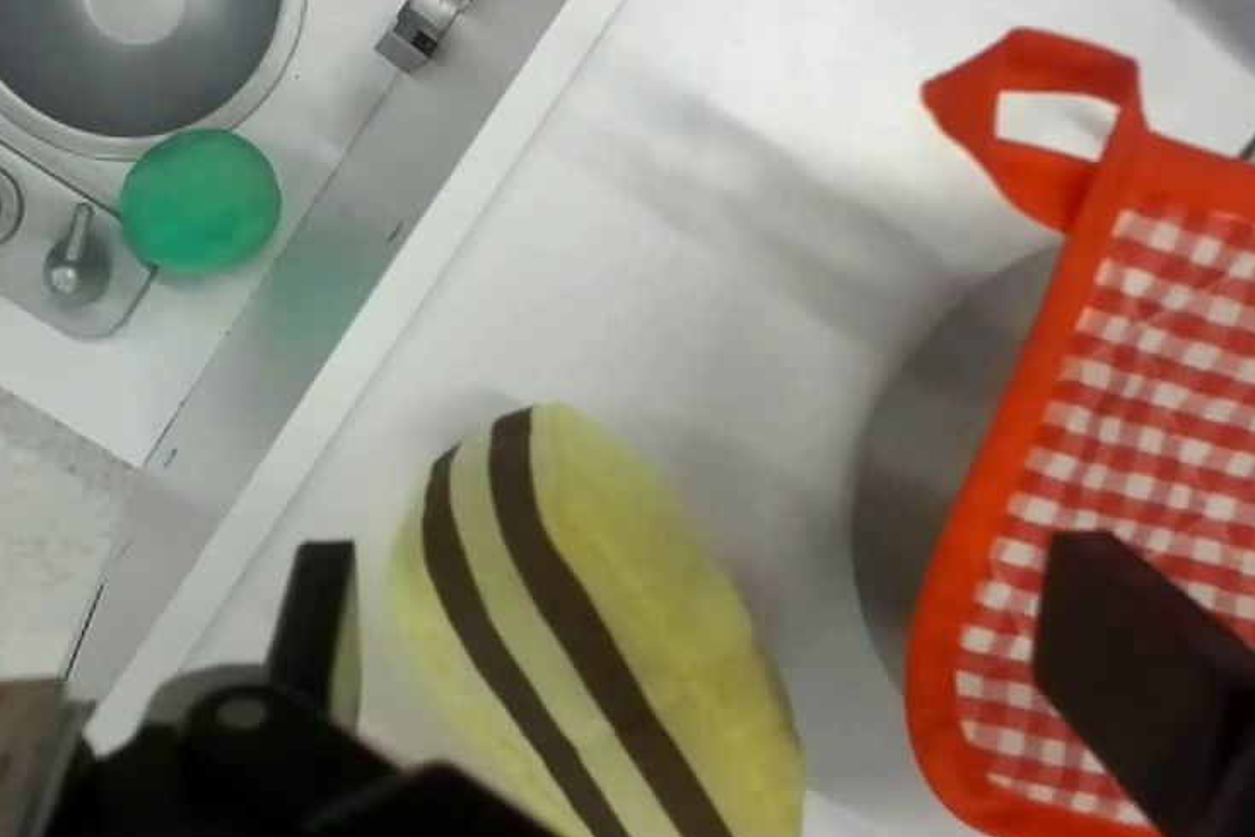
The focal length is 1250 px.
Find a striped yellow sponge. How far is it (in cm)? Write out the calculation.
Pixel: (572, 617)
Opposite edges: (468, 738), (731, 582)
Apparent span = sqrt((731 - 468)**2 + (738 - 582)**2) = 306 px
True span ~ 5.1 cm
Distance = focal length * true span / apparent span = 1250 * 5.1 / 306 = 20.8 cm
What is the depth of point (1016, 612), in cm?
19.4
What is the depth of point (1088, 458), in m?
0.190
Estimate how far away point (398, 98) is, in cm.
49.1
